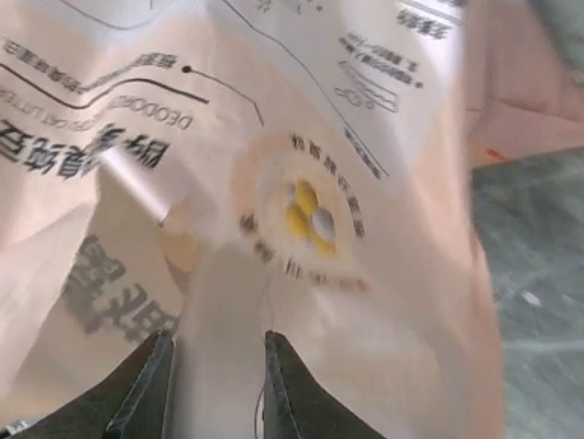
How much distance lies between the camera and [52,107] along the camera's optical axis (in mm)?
183

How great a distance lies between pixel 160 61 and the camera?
6.68 inches

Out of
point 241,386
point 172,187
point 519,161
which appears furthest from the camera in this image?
point 519,161

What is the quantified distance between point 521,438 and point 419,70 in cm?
22.3

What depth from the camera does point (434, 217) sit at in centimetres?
17.7

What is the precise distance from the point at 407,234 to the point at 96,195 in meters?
0.09

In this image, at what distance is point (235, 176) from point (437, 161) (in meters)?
0.06

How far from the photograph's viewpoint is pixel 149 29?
0.18 meters

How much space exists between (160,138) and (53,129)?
1.61 inches

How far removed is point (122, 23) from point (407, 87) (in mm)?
94

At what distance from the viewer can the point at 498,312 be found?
30.1 cm

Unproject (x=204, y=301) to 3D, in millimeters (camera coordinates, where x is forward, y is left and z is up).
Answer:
(147, 22, -21)

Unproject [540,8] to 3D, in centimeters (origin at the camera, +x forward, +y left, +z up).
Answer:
(24.9, -9.7, 8.2)

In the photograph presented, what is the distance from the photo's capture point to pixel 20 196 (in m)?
0.17

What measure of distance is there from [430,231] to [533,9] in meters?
0.13

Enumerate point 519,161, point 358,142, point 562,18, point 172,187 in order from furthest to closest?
point 519,161
point 562,18
point 358,142
point 172,187

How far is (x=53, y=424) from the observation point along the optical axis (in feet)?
0.27

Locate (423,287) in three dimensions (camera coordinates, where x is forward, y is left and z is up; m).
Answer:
(0.168, -0.036, -0.019)

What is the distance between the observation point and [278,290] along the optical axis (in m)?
0.15

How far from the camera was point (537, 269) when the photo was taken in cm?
28.3

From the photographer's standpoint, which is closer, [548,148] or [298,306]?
[298,306]

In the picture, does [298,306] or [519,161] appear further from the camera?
[519,161]
